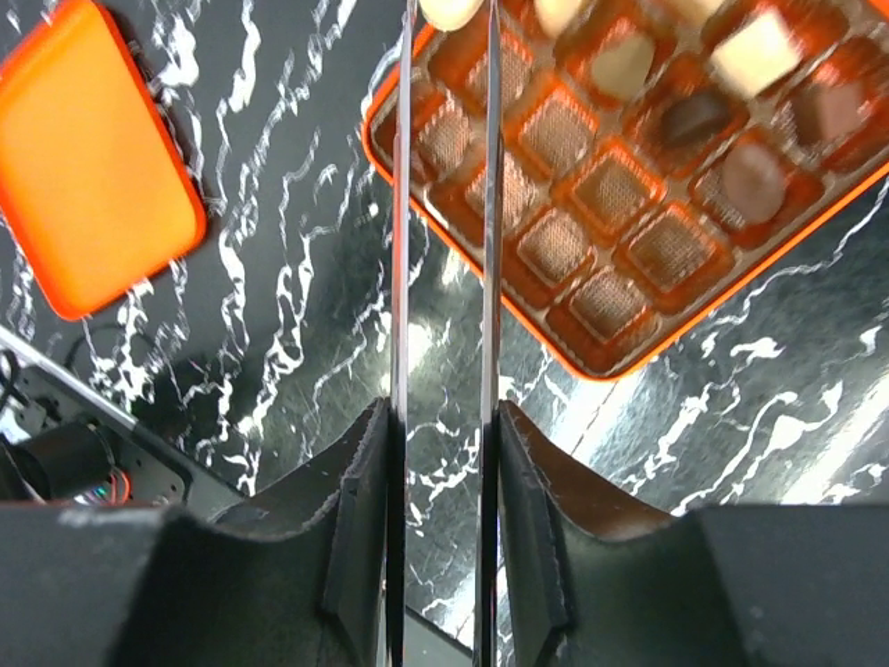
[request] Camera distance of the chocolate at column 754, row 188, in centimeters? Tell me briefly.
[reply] The z-distance from the camera to the chocolate at column 754, row 188 is 25 cm.
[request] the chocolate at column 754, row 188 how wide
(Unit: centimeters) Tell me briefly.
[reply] The real width of the chocolate at column 754, row 188 is roughly 3 cm.
